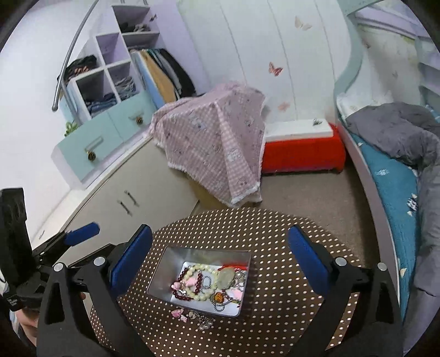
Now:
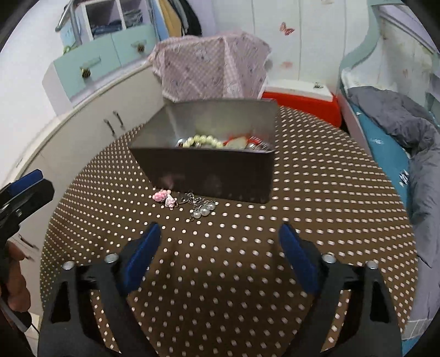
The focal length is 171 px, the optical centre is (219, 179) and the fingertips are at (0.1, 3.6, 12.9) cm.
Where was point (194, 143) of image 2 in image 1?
[195, 270]
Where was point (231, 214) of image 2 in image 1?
[223, 328]
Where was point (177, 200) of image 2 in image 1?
[189, 316]
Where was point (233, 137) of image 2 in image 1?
[225, 264]
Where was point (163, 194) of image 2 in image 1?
[178, 313]
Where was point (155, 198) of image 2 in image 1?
[173, 315]
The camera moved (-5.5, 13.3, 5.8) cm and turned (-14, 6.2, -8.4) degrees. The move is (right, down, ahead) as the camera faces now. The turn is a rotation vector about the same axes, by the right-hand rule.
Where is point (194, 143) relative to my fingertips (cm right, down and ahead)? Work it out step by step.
In image 1: (195, 270)
Lens distortion: too large to triangulate
Depth by eye ≈ 23.7 cm
Right of the camera = (x − centre x) × depth ÷ focal length = (194 − 219) × 23.7 ÷ 171 = -3.5 cm
Down from the camera = (y − centre y) × depth ÷ focal length = (143 − 179) × 23.7 ÷ 171 = -5.0 cm
From the fingertips = (right, down, depth) − fingertips = (-3.5, -5.0, 23.7) − (0.1, 3.6, 12.9) = (-3.6, -8.6, 10.8) cm
Between the fingers? no
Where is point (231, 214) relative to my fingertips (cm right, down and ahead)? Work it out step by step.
In image 1: (223, 328)
Lens distortion: too large to triangulate
Depth by eye ≈ 16.6 cm
Right of the camera = (x − centre x) × depth ÷ focal length = (231 − 219) × 16.6 ÷ 171 = 1.2 cm
Down from the camera = (y − centre y) × depth ÷ focal length = (214 − 179) × 16.6 ÷ 171 = 3.4 cm
From the fingertips = (right, down, depth) − fingertips = (1.2, 3.4, 16.6) − (0.1, 3.6, 12.9) = (1.1, -0.2, 3.7) cm
Between the fingers? no
